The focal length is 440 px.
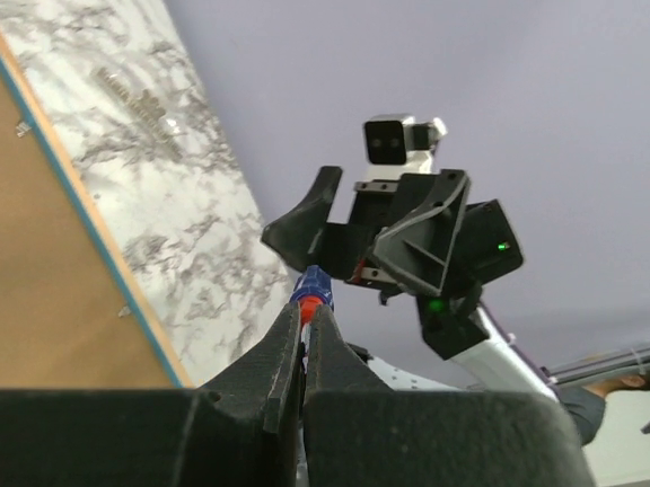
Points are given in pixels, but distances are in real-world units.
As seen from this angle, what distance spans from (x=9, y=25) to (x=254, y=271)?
0.42 meters

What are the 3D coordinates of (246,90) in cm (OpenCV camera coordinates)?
(-14.1, -27.4, 80.2)

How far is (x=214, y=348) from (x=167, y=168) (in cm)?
24.6

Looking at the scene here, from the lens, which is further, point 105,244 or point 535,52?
point 535,52

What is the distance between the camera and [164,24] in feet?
2.41

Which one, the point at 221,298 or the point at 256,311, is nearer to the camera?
the point at 221,298

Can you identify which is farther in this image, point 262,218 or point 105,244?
point 262,218

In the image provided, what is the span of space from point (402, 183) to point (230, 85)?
0.55 meters

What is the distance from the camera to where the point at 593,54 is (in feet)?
2.23

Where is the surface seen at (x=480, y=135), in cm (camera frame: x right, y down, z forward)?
(26.0, -18.0, 74.1)

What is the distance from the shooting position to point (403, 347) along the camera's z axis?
866 millimetres

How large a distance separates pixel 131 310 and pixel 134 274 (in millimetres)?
53

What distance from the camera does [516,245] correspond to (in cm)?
39.3

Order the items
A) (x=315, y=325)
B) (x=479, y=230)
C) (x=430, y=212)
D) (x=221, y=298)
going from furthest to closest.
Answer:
(x=221, y=298)
(x=479, y=230)
(x=430, y=212)
(x=315, y=325)

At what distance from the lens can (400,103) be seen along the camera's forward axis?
756 millimetres

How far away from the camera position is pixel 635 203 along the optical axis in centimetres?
71.7

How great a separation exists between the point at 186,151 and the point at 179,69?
17.4 cm

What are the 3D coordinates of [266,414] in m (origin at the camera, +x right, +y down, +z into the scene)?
(-0.009, 0.025, 0.064)

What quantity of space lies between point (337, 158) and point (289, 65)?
0.589 ft

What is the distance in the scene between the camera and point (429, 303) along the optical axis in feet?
1.43

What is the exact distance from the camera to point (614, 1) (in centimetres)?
65.7

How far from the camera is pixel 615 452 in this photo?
2.54m

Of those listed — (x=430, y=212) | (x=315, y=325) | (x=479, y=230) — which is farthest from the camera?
(x=479, y=230)
